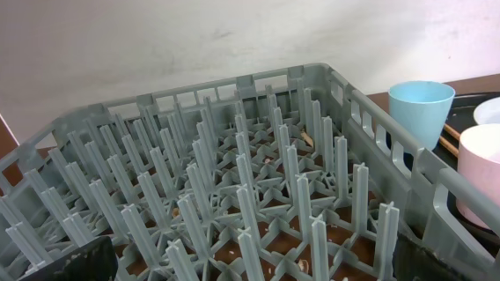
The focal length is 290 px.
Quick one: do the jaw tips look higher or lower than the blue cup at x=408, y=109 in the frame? Lower.
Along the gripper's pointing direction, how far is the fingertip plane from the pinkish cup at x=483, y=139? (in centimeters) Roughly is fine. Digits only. 18
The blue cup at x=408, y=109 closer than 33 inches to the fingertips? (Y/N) Y.
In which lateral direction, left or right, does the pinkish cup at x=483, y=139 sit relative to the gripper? right
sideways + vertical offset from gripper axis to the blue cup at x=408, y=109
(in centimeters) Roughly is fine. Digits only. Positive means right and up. (19, -4)
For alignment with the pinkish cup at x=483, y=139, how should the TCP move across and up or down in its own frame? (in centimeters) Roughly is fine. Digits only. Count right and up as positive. (22, -4)
